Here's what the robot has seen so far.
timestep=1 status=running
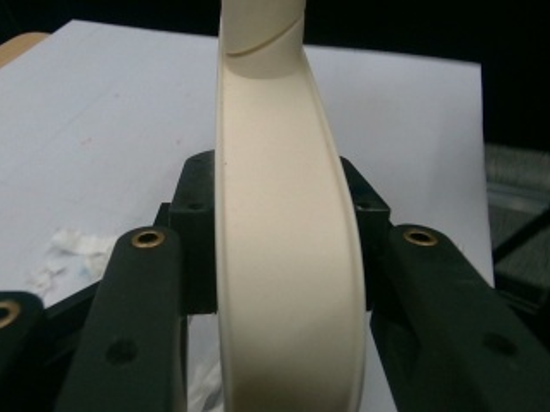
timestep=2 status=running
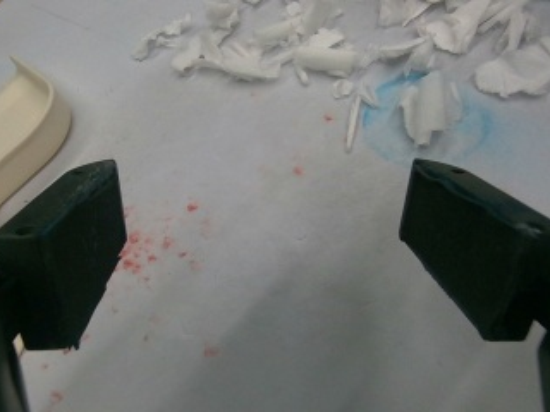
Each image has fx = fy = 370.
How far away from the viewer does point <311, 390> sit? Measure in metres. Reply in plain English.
The depth is 0.110 m.

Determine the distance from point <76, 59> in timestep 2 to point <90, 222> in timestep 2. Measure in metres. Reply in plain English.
Roughly 0.209 m.

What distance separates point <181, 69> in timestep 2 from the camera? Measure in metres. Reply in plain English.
0.204 m from the camera.

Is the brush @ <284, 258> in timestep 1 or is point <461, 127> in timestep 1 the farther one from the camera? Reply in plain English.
Probably point <461, 127> in timestep 1.

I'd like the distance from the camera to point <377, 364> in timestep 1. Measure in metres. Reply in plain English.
About 0.187 m.

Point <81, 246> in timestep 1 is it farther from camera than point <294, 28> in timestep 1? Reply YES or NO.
YES.

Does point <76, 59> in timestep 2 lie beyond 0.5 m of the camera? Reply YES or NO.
NO.

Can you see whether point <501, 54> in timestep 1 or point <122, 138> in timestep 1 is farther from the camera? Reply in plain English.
Looks like point <501, 54> in timestep 1.

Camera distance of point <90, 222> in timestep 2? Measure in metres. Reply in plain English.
Approximately 0.081 m.

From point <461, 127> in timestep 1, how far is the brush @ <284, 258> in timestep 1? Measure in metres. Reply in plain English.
It's about 0.305 m.

